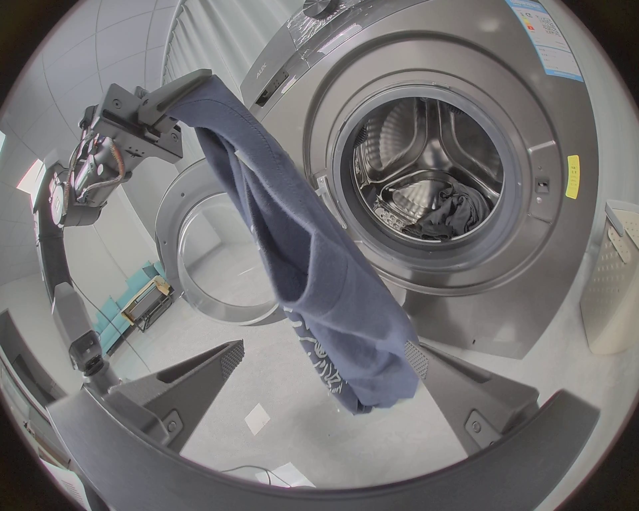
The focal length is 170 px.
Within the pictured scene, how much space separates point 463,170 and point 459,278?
1.032ft

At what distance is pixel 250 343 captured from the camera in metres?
0.77

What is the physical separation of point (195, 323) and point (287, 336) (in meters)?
0.99

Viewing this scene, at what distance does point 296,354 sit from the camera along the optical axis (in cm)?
62.8

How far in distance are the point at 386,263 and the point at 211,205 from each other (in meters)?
0.41

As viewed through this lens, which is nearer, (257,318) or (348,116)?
(348,116)

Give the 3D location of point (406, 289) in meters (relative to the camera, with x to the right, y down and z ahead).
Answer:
(0.205, 0.080, 0.380)

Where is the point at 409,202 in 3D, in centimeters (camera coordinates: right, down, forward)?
(30.5, -18.1, 53.8)

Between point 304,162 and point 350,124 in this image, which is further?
point 304,162

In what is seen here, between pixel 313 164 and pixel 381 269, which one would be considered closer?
pixel 313 164

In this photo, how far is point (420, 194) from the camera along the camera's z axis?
49.8 cm

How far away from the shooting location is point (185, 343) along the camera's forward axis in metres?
0.98

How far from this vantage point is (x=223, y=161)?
0.428 ft

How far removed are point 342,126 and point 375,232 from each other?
0.23m

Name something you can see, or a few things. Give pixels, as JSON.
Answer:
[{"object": "garment", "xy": [314, 267]}]

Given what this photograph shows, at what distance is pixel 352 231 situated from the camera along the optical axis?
0.40 meters

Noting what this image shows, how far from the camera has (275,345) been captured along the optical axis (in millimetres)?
709

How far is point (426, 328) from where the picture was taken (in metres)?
0.42
